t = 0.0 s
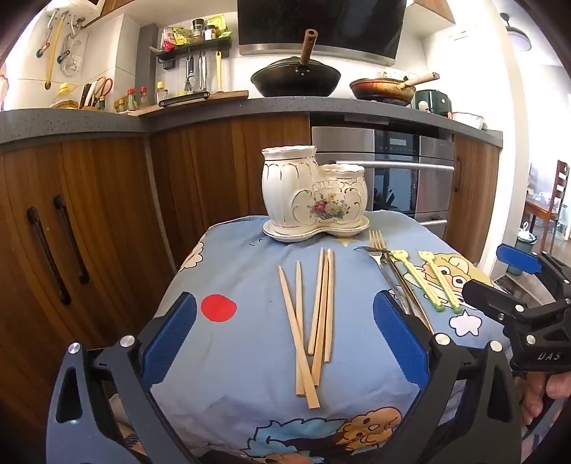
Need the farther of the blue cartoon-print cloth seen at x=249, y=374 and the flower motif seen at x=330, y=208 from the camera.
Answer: the flower motif
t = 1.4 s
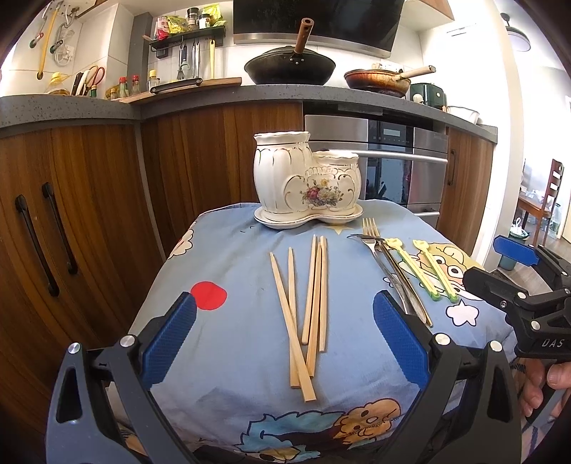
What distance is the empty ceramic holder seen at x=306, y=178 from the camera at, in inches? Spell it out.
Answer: twelve inches
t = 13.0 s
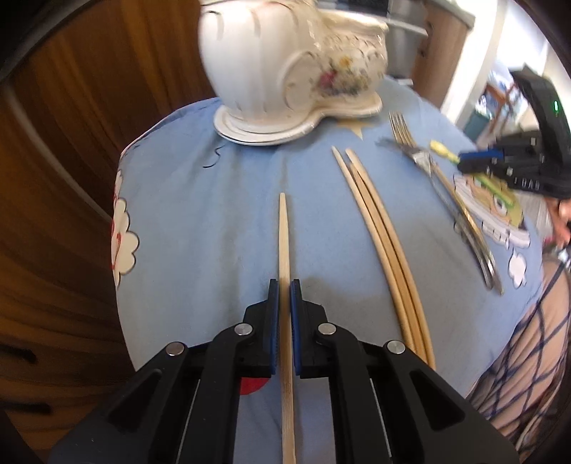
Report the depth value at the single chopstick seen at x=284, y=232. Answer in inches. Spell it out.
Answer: six inches
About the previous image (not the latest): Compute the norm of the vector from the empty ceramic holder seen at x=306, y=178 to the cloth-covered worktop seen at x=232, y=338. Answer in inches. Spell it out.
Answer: nine inches
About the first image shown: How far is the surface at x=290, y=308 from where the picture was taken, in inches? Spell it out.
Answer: eight inches
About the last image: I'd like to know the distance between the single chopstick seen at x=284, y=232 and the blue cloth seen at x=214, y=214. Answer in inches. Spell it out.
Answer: two inches
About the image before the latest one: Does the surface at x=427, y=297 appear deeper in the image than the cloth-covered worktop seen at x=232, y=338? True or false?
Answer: true
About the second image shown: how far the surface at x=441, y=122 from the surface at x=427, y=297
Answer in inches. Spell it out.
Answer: thirty-two inches
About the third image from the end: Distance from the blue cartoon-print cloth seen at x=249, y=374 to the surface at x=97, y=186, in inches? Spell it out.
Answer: seventeen inches
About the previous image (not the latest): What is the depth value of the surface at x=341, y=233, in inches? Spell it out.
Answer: thirteen inches
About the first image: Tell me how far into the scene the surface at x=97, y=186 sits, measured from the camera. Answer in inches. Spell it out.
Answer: twelve inches
